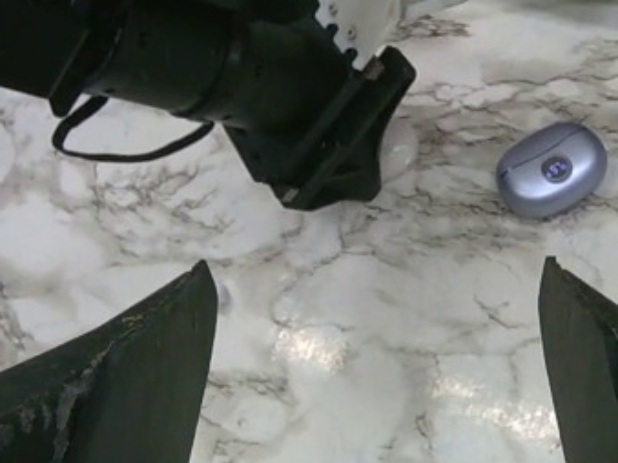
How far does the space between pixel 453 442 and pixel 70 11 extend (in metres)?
0.266

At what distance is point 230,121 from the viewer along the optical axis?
340mm

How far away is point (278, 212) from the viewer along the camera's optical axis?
1.570ft

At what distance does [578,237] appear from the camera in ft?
1.259

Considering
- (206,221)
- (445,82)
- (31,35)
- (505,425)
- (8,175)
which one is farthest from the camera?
(8,175)

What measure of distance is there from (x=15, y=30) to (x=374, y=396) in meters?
0.254

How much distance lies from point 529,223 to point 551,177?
0.034 m

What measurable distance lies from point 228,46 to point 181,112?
0.122 feet

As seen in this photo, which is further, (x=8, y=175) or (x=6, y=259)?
(x=8, y=175)

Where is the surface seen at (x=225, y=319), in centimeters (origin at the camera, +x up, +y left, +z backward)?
(-5.5, 5.1, -45.9)

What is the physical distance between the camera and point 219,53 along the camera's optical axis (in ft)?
0.986

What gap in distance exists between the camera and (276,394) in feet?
1.386

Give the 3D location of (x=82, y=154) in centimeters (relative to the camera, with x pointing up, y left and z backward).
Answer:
(6.0, 17.1, -57.0)

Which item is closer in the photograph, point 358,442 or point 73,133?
point 358,442

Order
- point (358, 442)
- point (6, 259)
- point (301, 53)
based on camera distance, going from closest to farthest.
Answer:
point (301, 53) → point (358, 442) → point (6, 259)

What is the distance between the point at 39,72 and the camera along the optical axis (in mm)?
263

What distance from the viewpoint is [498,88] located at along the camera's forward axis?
0.449 metres

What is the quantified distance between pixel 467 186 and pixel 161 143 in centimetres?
24.4

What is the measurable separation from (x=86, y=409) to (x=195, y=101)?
0.758 ft

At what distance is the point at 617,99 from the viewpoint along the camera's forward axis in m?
0.410

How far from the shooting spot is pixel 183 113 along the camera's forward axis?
32.0 centimetres

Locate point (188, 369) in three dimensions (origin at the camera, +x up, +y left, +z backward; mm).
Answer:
(-25, 21, -136)

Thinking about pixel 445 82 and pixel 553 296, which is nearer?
pixel 553 296
